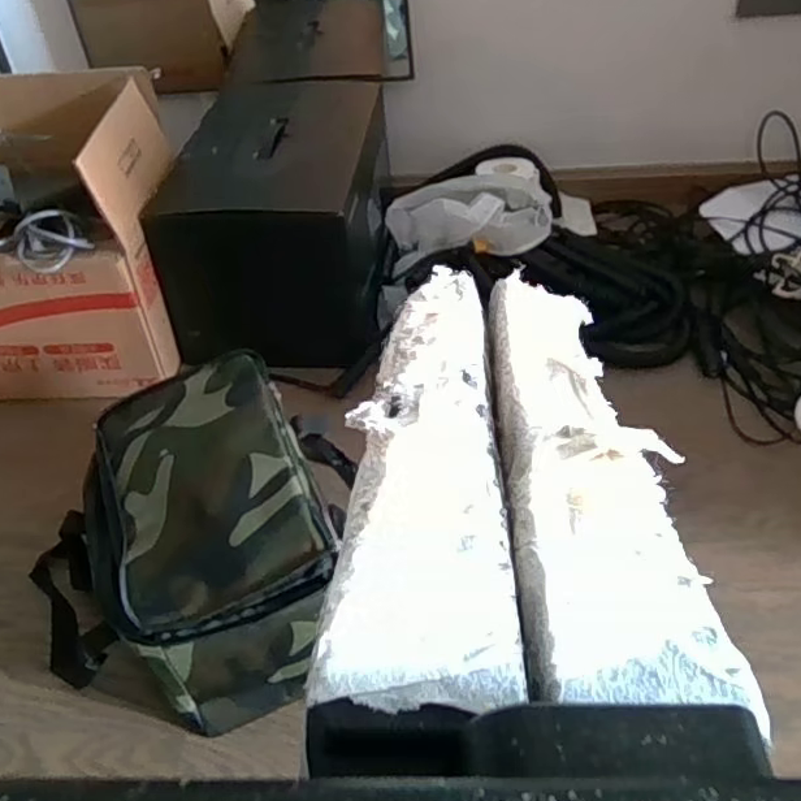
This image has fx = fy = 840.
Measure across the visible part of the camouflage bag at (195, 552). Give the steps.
Real size ~ 32.6 cm
Edge pixels: (152, 673), (262, 364)
Size in pixels = sqrt((262 - 152)**2 + (673 - 364)**2) = 328 px
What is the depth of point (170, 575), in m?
0.73
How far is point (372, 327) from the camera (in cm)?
112.1
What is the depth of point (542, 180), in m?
1.32
